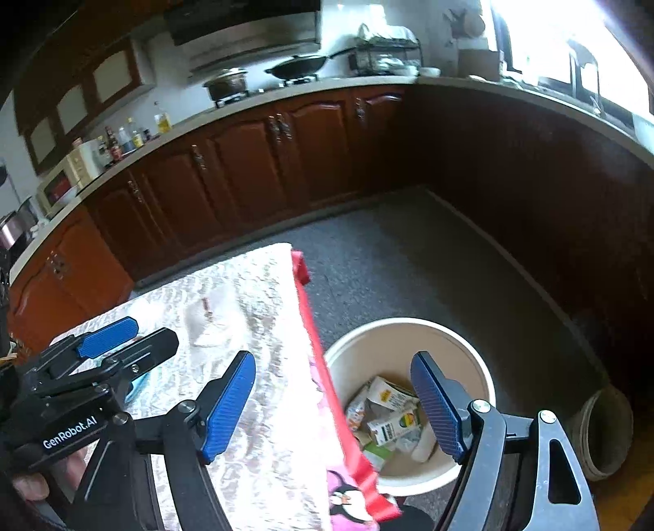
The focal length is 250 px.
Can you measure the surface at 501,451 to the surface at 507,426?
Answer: 1.6 centimetres.
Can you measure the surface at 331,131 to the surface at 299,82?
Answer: 43.3 centimetres.
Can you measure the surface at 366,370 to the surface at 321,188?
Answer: 114.4 centimetres.
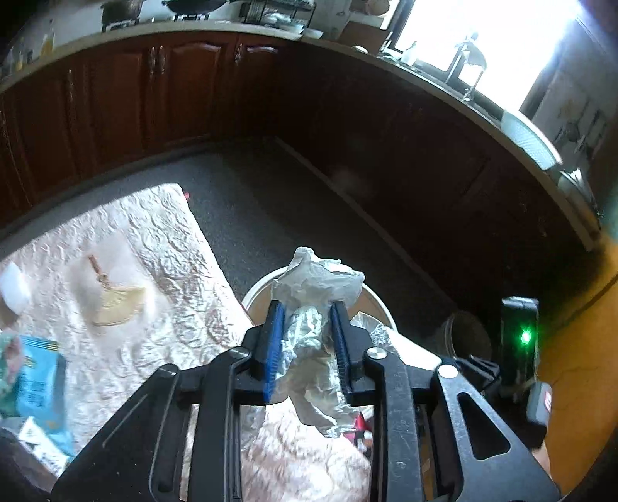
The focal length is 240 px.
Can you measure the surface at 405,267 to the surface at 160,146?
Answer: 145.1 centimetres.
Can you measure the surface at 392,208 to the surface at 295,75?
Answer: 96.4 centimetres.
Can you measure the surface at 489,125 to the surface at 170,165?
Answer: 153.7 centimetres.
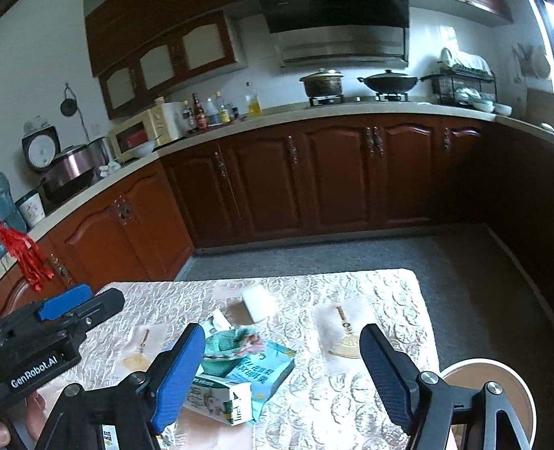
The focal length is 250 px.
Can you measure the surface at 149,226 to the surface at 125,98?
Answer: 109.2 centimetres.
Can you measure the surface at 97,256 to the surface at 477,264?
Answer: 188.7 centimetres.
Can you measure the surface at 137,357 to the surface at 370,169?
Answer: 127.8 centimetres.
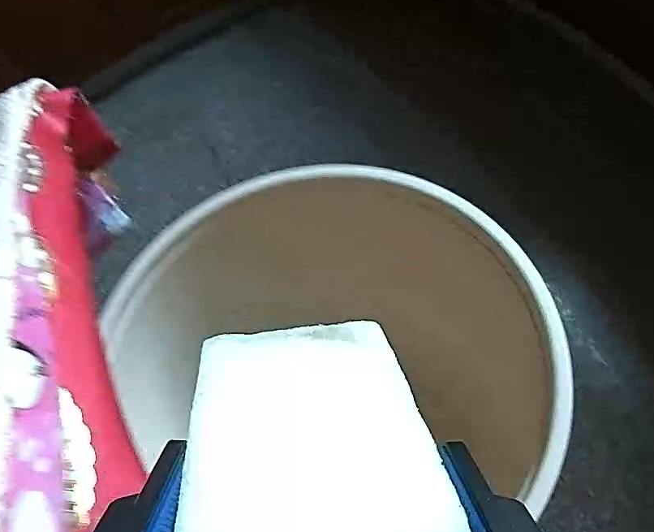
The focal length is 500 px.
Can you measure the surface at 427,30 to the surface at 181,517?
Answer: 125.2 centimetres.
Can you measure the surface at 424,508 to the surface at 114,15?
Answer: 138.0 centimetres.
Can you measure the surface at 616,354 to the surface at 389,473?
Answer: 70.6 centimetres.
